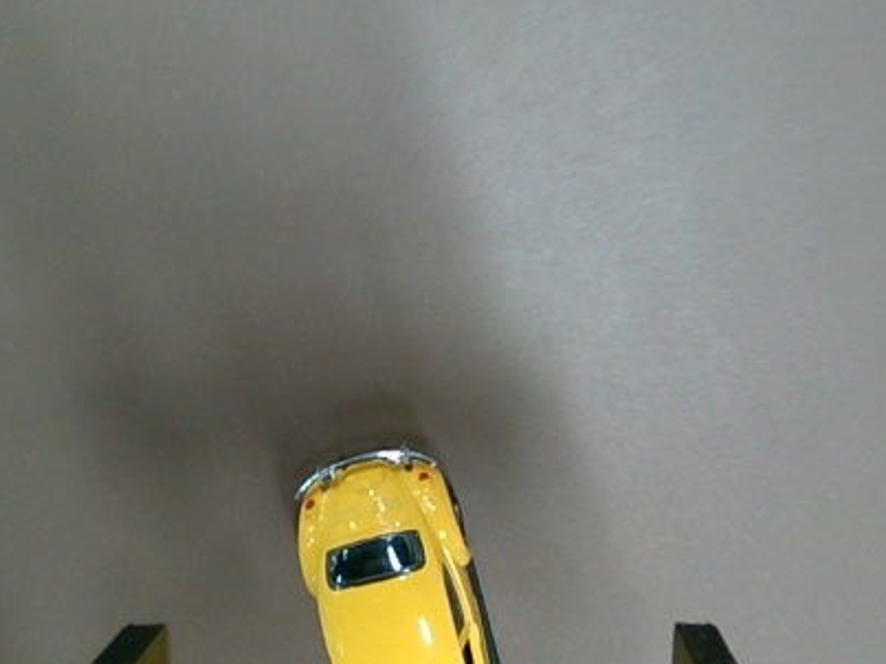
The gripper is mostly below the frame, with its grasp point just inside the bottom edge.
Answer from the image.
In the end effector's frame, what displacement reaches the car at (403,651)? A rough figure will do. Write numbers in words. Left by one centimetre; down by three centimetres; forward by six centimetres
